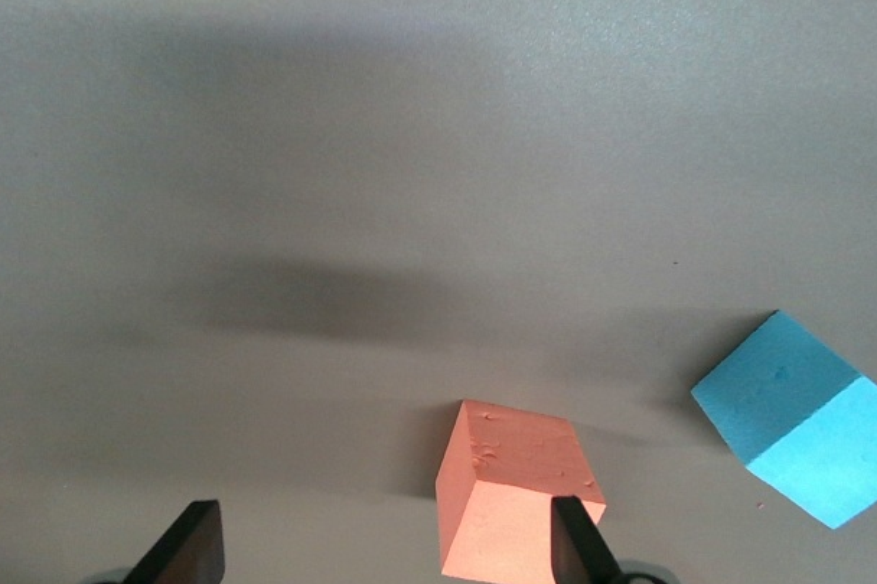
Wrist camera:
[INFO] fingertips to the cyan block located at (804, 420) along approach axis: 6.2cm
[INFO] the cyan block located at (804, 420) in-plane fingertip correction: Right 16.7cm, then up 0.3cm
